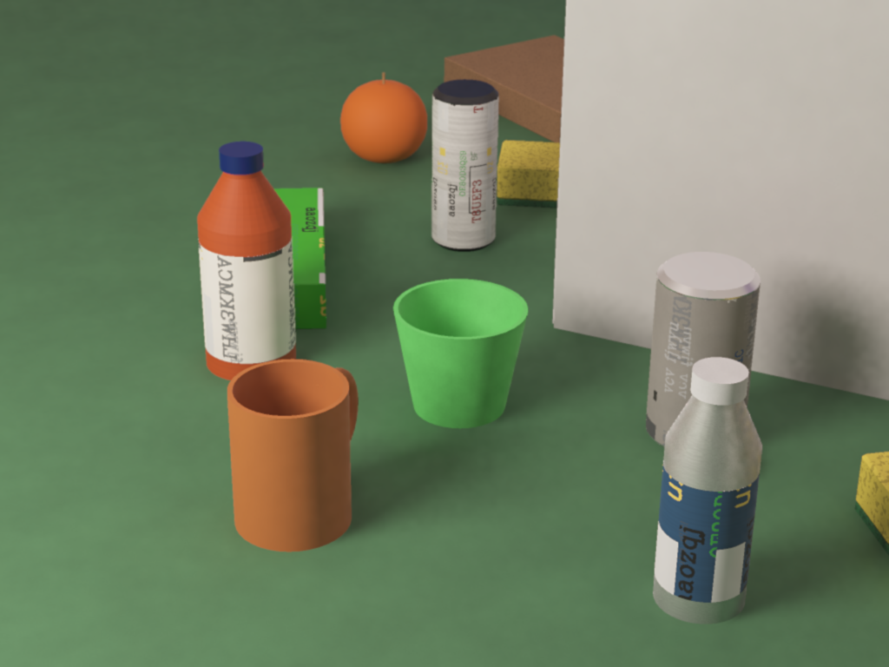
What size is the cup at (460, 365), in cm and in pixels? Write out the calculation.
True span ≈ 10.7 cm
Endpoints: (460, 279), (460, 427)
Apparent span = 427 - 279 = 148 px
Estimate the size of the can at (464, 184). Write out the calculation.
True span ≈ 14.0 cm
Endpoints: (464, 251), (465, 79)
Apparent span = √((465 - 464)² + (251 - 79)²) = 172 px
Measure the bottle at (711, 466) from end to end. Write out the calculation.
True span ≈ 15.4 cm
Endpoints: (697, 622), (721, 358)
Apparent span = √((721 - 697)² + (622 - 358)²) = 265 px
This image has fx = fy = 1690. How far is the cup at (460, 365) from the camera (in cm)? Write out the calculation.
Depth = focal length × true span / apparent span = 1690 × 10.7 / 148 = 122.2 cm
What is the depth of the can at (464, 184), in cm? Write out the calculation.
Depth = focal length × true span / apparent span = 1690 × 14.0 / 172 = 137.6 cm
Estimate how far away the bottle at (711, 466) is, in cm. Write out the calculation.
Depth = focal length × true span / apparent span = 1690 × 15.4 / 265 = 98.2 cm
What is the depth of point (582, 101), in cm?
119.2
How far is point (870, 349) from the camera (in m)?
1.177
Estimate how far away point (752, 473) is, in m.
0.921
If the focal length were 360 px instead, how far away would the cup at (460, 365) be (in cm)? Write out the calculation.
Depth = focal length × true span / apparent span = 360 × 10.7 / 148 = 26.0 cm
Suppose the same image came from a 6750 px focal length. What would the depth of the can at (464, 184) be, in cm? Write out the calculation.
Depth = focal length × true span / apparent span = 6750 × 14.0 / 172 = 549.4 cm
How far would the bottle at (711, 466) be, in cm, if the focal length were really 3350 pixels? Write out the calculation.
Depth = focal length × true span / apparent span = 3350 × 15.4 / 265 = 194.7 cm
